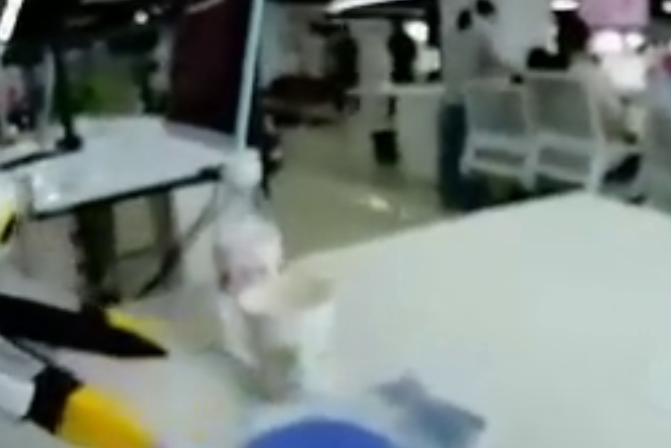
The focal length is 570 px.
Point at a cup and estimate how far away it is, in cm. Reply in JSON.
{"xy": [301, 339], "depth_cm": 41.6}
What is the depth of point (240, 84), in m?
0.625
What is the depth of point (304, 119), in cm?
507.4
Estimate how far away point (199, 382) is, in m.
0.476
